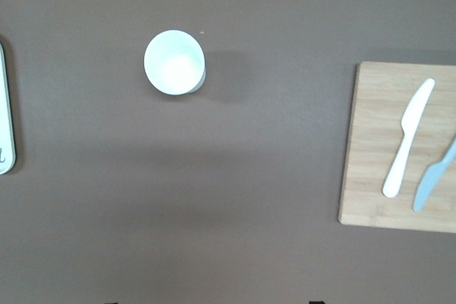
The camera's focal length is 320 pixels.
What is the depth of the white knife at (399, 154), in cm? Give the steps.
Physical span ≈ 17.0 cm
Edges: (386, 196), (424, 80)
Span in the image = √((424 - 386)² + (196 - 80)²) = 122 px
Depth = focal length × physical span / span in the image = 320 × 17.0 / 122 = 44.6 cm
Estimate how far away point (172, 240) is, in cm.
52.6
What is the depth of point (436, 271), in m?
0.51
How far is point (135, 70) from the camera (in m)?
0.48
